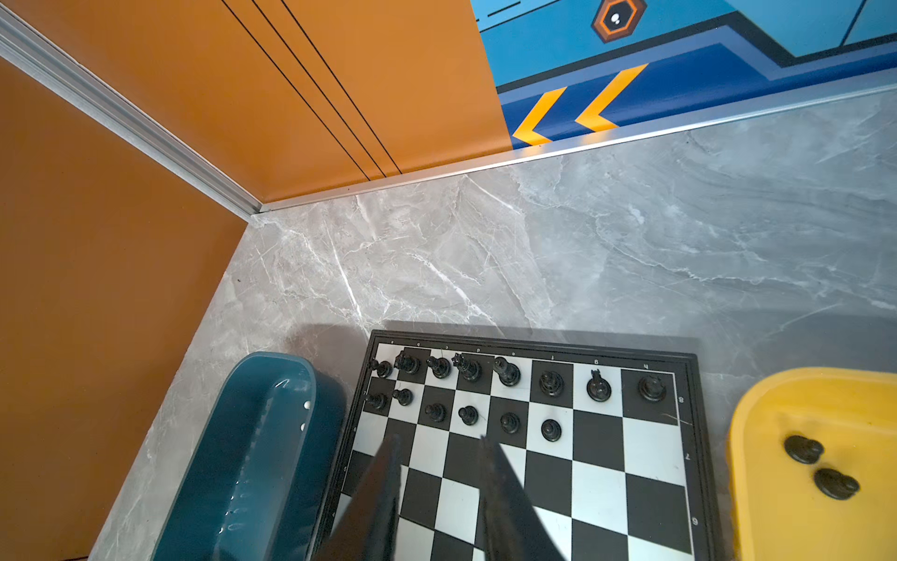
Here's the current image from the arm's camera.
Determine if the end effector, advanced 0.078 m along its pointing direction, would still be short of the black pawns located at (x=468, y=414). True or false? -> true
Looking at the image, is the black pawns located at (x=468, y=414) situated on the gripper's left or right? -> right
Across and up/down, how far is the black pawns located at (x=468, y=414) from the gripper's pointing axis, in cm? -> right by 3.0 cm and down by 14.4 cm
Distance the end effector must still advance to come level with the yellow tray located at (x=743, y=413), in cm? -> around 6.4 cm
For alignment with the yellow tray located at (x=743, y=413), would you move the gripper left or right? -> right
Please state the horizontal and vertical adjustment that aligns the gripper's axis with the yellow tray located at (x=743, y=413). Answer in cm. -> right by 17.9 cm and down by 6.2 cm
